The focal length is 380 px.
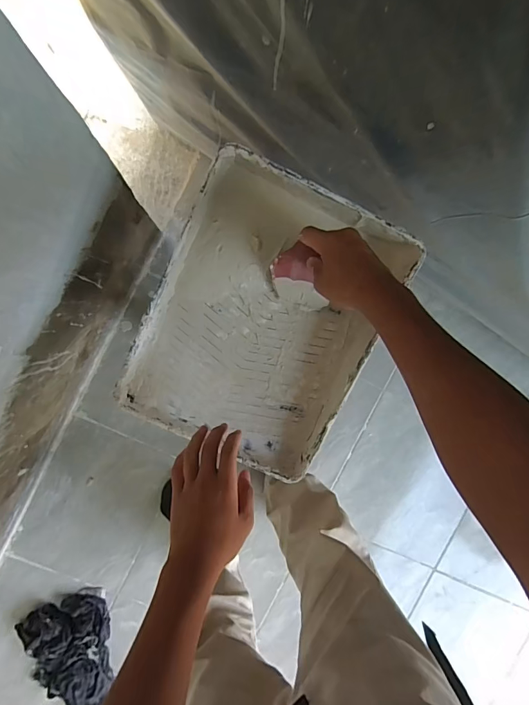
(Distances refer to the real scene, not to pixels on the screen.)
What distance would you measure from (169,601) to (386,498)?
86.7 cm

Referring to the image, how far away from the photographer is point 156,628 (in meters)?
0.322

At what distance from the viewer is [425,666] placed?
18.27 inches

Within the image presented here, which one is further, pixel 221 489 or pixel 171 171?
pixel 171 171

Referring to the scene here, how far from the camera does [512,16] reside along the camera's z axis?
0.210 meters

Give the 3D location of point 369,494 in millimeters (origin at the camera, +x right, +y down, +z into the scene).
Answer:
(290, 394, 1067)

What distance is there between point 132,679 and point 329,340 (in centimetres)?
40.7

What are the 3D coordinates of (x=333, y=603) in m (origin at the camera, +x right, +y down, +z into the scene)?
(0.100, 0.365, 0.559)

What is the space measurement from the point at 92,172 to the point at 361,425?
858mm

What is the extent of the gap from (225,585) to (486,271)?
76.1 centimetres

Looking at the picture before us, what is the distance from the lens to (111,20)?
0.476 metres

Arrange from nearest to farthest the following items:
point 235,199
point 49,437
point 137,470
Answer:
point 235,199
point 49,437
point 137,470

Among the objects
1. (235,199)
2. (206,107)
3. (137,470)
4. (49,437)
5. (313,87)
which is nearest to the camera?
(313,87)

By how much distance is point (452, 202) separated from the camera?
1.569ft

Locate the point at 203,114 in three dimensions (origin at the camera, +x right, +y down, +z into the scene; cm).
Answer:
(-9.8, -38.4, 61.9)

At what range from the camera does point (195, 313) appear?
0.514 m

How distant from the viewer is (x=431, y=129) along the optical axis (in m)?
0.357

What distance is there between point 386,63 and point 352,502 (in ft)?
3.273

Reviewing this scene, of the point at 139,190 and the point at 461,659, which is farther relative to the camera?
the point at 461,659

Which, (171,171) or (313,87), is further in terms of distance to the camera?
(171,171)

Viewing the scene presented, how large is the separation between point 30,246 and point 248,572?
3.168ft

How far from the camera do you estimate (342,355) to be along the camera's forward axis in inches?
20.93

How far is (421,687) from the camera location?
0.421 meters
